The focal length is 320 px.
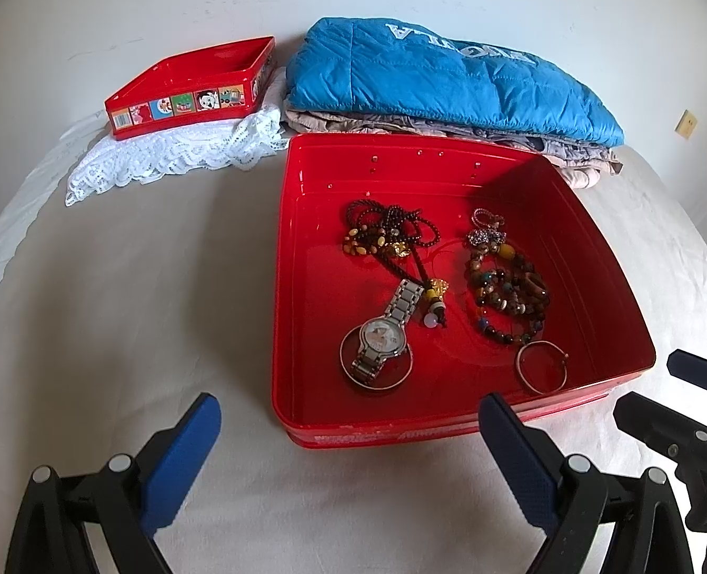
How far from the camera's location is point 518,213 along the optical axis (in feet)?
1.012

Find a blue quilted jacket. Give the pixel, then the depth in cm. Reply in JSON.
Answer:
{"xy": [444, 85], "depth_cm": 31.1}

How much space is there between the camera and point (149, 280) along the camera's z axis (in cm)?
23.9

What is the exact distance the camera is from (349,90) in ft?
1.027

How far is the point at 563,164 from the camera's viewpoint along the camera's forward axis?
0.355 meters

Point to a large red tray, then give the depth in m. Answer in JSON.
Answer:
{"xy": [612, 259], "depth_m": 0.196}

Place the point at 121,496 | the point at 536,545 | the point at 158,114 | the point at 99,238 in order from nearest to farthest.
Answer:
the point at 121,496
the point at 536,545
the point at 99,238
the point at 158,114

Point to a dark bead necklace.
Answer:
(391, 232)

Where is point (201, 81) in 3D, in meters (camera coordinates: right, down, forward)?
(-0.190, -0.265, 0.316)

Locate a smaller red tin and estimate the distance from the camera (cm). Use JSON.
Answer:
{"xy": [191, 88], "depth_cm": 32.0}

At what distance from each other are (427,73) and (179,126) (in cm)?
32.4

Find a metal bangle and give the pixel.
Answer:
(541, 366)

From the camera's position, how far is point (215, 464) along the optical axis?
6.44 inches

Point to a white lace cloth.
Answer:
[165,159]

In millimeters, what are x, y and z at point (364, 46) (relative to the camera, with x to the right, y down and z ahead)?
(14, -298, 318)

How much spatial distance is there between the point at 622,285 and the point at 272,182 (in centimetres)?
33.2

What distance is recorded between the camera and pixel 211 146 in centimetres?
32.8

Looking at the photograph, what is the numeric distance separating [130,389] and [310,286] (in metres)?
0.158

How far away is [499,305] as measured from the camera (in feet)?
0.776

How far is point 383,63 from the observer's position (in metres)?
0.310

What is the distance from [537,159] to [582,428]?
25.2 cm

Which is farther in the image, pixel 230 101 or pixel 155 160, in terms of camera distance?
pixel 230 101

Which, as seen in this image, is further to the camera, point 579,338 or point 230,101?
point 230,101
